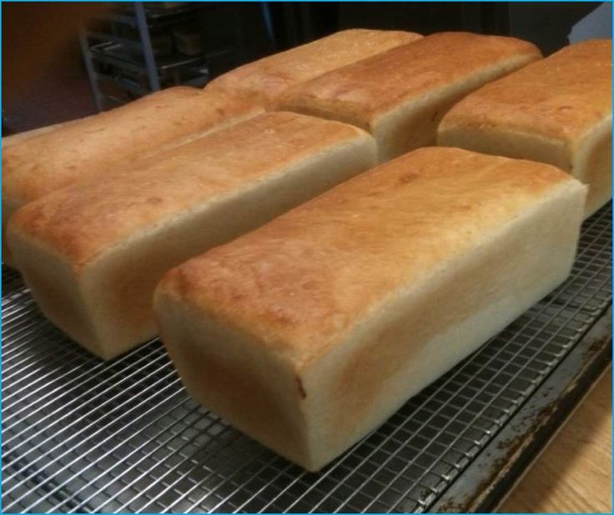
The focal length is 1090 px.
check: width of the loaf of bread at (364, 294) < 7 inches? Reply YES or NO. YES
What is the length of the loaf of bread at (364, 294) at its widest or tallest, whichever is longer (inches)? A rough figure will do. 11 inches
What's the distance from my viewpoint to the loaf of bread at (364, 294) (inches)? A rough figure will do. 26 inches
